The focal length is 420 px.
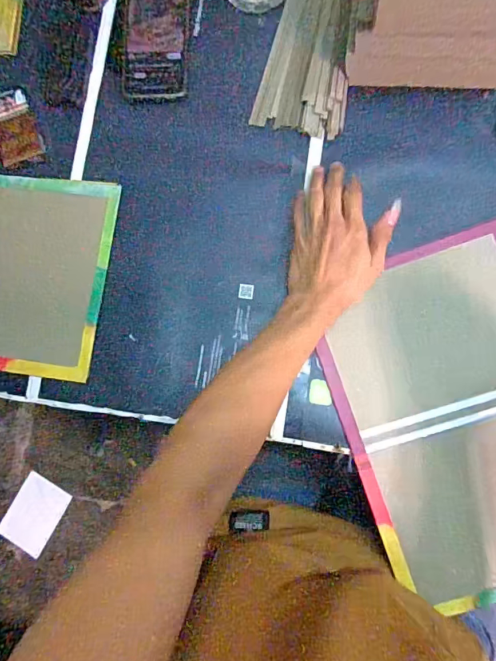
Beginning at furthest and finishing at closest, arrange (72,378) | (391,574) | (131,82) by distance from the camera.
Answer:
(131,82)
(72,378)
(391,574)

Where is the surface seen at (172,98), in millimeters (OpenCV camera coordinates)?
(-93, -285, 513)

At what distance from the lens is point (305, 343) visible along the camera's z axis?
0.406 metres

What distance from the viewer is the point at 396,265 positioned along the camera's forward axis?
1.575ft

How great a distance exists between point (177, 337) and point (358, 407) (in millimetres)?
212

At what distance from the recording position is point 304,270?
0.446m

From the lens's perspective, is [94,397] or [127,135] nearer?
[94,397]

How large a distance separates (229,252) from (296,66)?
0.233 meters

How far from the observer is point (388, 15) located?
47.5 centimetres

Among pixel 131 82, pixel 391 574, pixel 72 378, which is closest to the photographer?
pixel 391 574

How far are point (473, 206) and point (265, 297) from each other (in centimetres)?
25.5

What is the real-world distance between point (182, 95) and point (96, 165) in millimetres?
136

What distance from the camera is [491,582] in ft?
1.400

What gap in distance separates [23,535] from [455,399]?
3.887 feet

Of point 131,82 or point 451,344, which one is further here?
point 131,82

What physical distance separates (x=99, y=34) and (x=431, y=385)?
0.593 meters

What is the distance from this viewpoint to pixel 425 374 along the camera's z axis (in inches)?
18.24

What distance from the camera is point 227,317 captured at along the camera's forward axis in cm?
47.7

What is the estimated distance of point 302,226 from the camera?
460 millimetres

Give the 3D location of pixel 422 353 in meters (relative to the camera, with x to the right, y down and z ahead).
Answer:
(0.190, 0.025, 0.467)

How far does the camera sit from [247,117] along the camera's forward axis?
1.668 ft

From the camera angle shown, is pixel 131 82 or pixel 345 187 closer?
pixel 345 187

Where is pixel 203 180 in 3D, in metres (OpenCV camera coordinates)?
(-0.055, -0.181, 0.507)
